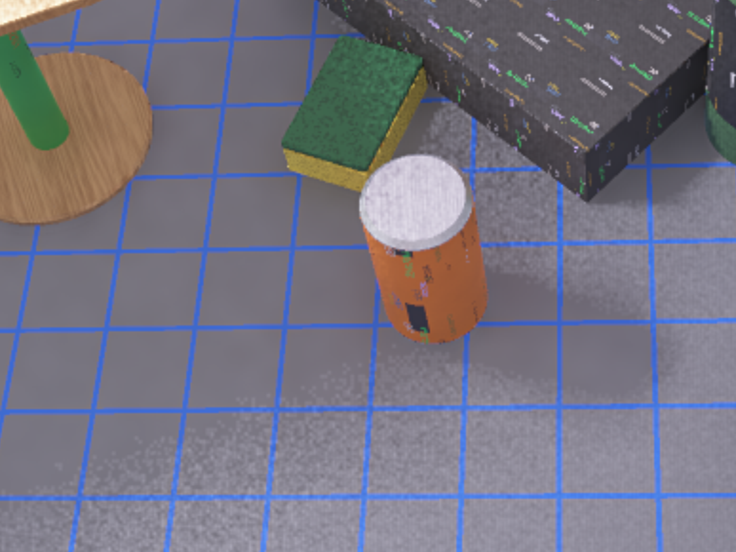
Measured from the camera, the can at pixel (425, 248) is 936 mm away.
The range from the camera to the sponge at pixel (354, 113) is 1096 mm.
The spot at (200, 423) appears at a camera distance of 1033 mm.
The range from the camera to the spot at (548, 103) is 1049 mm.
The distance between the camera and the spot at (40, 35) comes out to 1211 mm.
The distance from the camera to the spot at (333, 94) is 1106 mm.
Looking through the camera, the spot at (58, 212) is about 1119 mm away.
